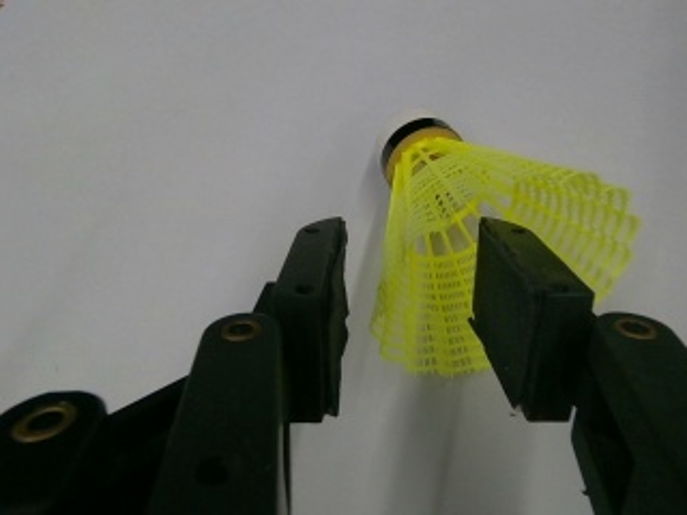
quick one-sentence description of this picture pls A black two-finger gripper is over a bright yellow shuttlecock lying on a plain pale surface.
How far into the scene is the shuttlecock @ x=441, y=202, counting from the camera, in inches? Approximately 4.8in
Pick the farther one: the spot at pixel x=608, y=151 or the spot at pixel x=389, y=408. The spot at pixel x=608, y=151
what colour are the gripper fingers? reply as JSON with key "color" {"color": "black"}
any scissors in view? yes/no No, no scissors in view.
